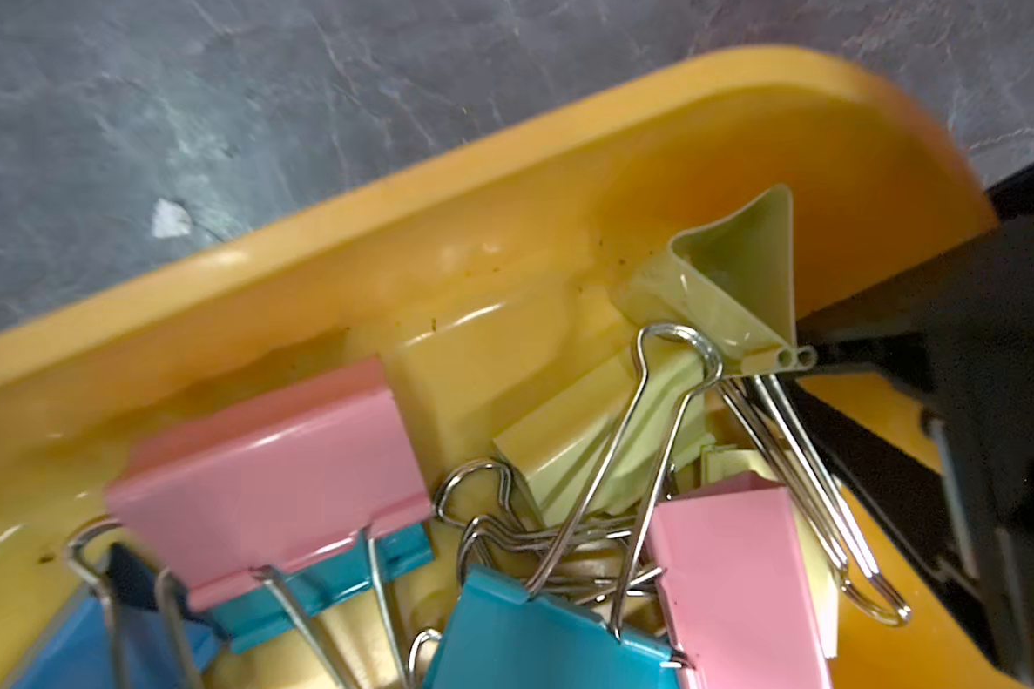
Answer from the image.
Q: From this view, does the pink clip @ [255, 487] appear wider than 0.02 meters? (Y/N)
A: Y
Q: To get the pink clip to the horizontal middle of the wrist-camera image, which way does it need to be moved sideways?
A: right
